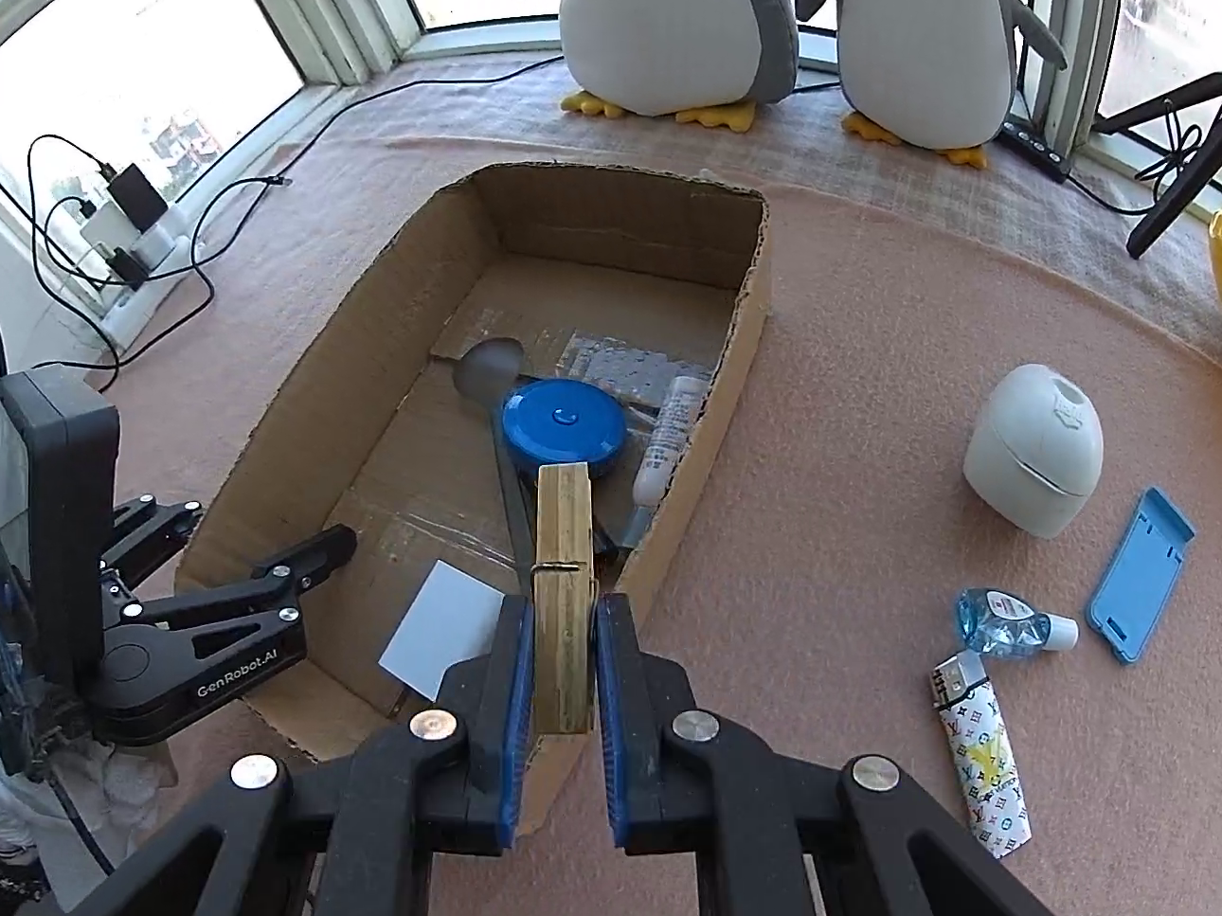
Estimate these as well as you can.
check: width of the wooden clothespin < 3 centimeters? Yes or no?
yes
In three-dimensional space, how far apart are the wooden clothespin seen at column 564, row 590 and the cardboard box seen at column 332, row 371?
Just about 18.3 centimeters.
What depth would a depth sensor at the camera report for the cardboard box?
Close to 25.3 centimeters.
